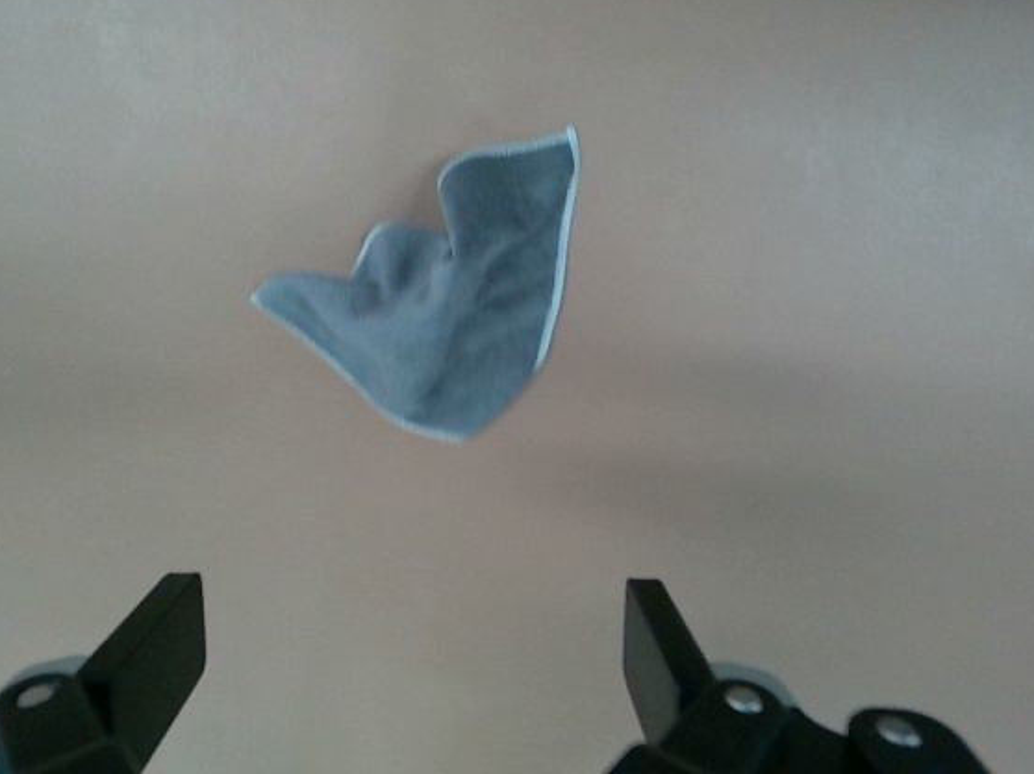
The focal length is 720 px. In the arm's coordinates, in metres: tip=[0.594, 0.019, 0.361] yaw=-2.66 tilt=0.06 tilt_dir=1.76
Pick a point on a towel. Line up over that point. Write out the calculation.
Towel: at (436, 328)
Going straight down, the gripper lands at: (456, 332)
Offset right in the picture: about -0.012 m
Offset up in the picture: about 0.007 m
Picture right, in the arm's axes = (cos(yaw), sin(yaw)) = (cos(-2.66), sin(-2.66)) = (-0.886, -0.463)
Picture up, in the arm's axes = (-sin(yaw), cos(yaw)) = (0.463, -0.886)
Move = offset right * picture right + offset up * picture up = -0.012 * (-0.886, -0.463) + 0.007 * (0.463, -0.886) = (0.014, -0.001) m
New position = tip + move = (0.594, 0.019) + (0.014, -0.001) = (0.608, 0.018) m
Length of the move = sqrt(0.014^2 + (-0.001)^2) = 0.014 m
Already lined up (within 0.02 m)? 0.014 < 0.02, so yes
